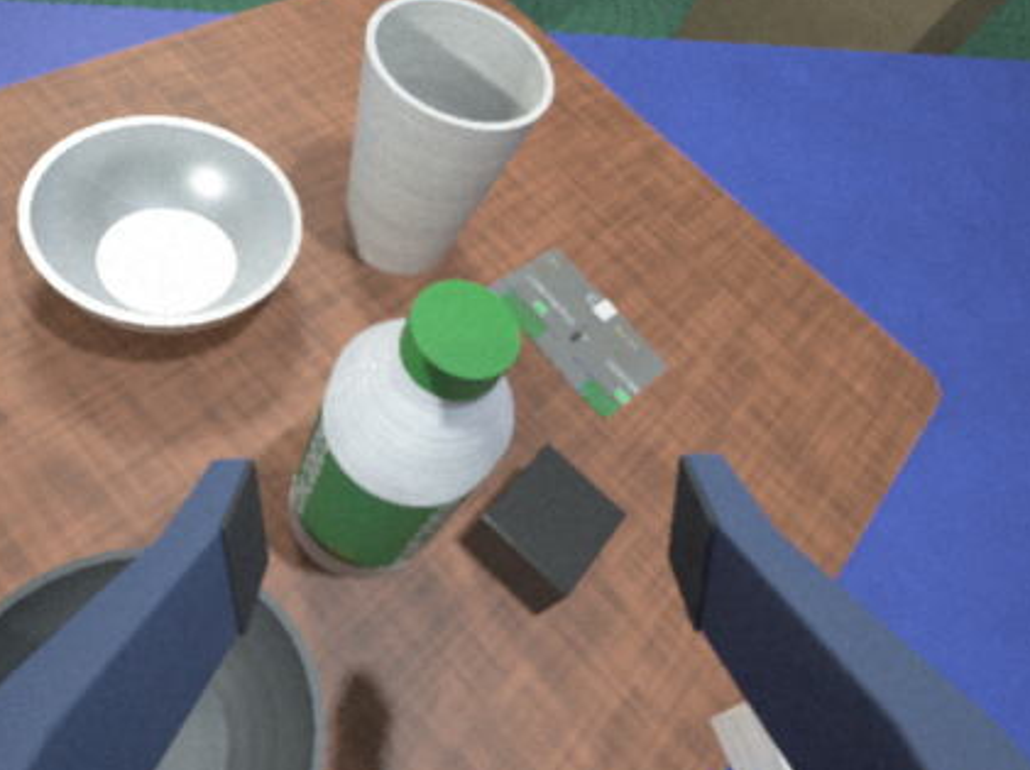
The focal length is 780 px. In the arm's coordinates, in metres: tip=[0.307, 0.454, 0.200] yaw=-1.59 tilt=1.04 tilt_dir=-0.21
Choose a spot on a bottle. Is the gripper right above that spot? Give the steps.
Bottle: pixel (407, 431)
Where the gripper would land, going straight down: (321, 669)
Error right in the picture ≈ 0.002 m
Error up in the picture ≈ 0.042 m
Picture right, in the arm's axes = (cos(yaw), sin(yaw)) = (cos(-1.59), sin(-1.59)) = (-0.019, -1.000)
Picture up, in the arm's axes = (-sin(yaw), cos(yaw)) = (1.000, -0.019)
Move = error right × picture right + error up × picture up = 0.002 × (-0.019, -1.000) + 0.042 × (1.000, -0.019) = (0.042, -0.003) m
Goal = tip + move = (0.307, 0.454) + (0.042, -0.003) = (0.349, 0.451) m
Length of the move = √(0.042² + (-0.003)²) = 0.042 m
Lined up (within 0.02 m)? 0.042 ≥ 0.02, so no
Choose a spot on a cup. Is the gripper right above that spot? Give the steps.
Cup: pixel (422, 147)
Where the gripper would land, going straight down: (321, 669)
Error right in the picture ≈ 0.008 m
Error up in the picture ≈ 0.169 m
Picture right, in the arm's axes = (cos(yaw), sin(yaw)) = (cos(-1.59), sin(-1.59)) = (-0.019, -1.000)
Picture up, in the arm's axes = (-sin(yaw), cos(yaw)) = (1.000, -0.019)
Move = error right × picture right + error up × picture up = 0.008 × (-0.019, -1.000) + 0.169 × (1.000, -0.019) = (0.169, -0.011) m
Goal = tip + move = (0.307, 0.454) + (0.169, -0.011) = (0.476, 0.443) m
Length of the move = √(0.169² + (-0.011)²) = 0.169 m
Lined up (within 0.02 m)? 0.169 ≥ 0.02, so no
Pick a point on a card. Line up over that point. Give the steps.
Card: pixel (578, 331)
Where the gripper would land, going straight down: (321, 669)
Error right in the picture ≈ 0.113 m
Error up in the picture ≈ 0.161 m
Picture right, in the arm's axes = (cos(yaw), sin(yaw)) = (cos(-1.59), sin(-1.59)) = (-0.019, -1.000)
Picture up, in the arm's axes = (-sin(yaw), cos(yaw)) = (1.000, -0.019)
Move = error right × picture right + error up × picture up = 0.113 × (-0.019, -1.000) + 0.161 × (1.000, -0.019) = (0.159, -0.116) m
Goal = tip + move = (0.307, 0.454) + (0.159, -0.116) = (0.466, 0.338) m
Length of the move = √(0.159² + (-0.116)²) = 0.197 m
Lined up already (within 0.02 m)? 0.197 ≥ 0.02, so no
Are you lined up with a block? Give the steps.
Block: pixel (544, 529)
Where the gripper would land, going straight down: (321, 669)
Error right in the picture ≈ 0.074 m
Error up in the picture ≈ 0.047 m
Picture right, in the arm's axes = (cos(yaw), sin(yaw)) = (cos(-1.59), sin(-1.59)) = (-0.019, -1.000)
Picture up, in the arm's axes = (-sin(yaw), cos(yaw)) = (1.000, -0.019)
Move = error right × picture right + error up × picture up = 0.074 × (-0.019, -1.000) + 0.047 × (1.000, -0.019) = (0.046, -0.075) m
Goal = tip + move = (0.307, 0.454) + (0.046, -0.075) = (0.353, 0.379) m
Length of the move = √(0.046² + (-0.075)²) = 0.088 m
Lined up (within 0.02 m)? 0.088 ≥ 0.02, so no
